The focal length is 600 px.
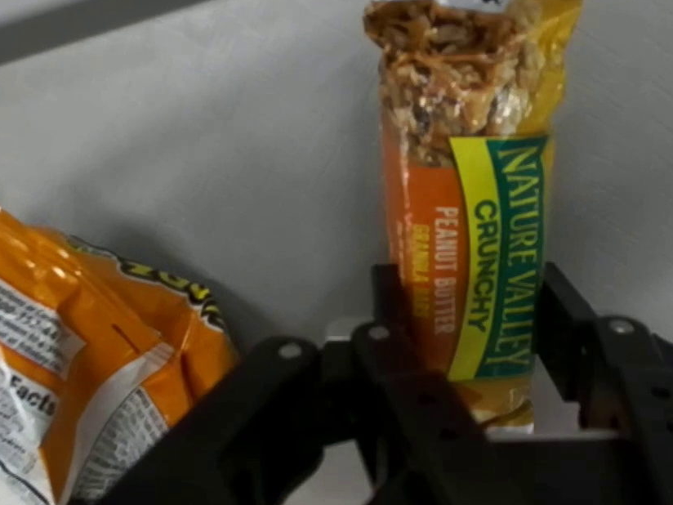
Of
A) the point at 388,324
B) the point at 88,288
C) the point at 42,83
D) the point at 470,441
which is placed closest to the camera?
the point at 470,441

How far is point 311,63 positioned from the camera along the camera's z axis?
178 mm

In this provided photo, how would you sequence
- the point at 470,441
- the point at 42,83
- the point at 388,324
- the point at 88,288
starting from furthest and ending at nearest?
the point at 42,83 → the point at 88,288 → the point at 388,324 → the point at 470,441

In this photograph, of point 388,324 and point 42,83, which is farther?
point 42,83

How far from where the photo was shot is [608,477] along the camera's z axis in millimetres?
88

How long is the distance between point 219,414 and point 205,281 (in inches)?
4.46

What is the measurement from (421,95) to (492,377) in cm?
7.5

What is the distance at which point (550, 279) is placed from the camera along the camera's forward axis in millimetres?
152

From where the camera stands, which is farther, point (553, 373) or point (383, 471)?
point (553, 373)

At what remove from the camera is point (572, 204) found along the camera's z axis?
185mm

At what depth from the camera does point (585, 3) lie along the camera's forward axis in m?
0.162

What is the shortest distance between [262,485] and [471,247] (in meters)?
0.072

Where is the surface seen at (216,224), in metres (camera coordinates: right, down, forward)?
(-0.040, -0.010, 0.202)

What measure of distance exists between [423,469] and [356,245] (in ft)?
0.400

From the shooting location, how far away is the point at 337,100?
18.1 cm

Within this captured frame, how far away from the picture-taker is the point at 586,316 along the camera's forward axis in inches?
5.27

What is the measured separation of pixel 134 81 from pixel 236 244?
60mm

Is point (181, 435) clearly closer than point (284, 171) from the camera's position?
Yes

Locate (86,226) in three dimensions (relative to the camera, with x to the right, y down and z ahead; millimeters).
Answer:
(-85, -9, 208)

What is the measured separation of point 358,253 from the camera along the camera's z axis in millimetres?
200

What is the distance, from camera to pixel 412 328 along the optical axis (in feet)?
0.500

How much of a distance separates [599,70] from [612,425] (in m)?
0.109

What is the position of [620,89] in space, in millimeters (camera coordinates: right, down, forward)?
(82, -47, 170)
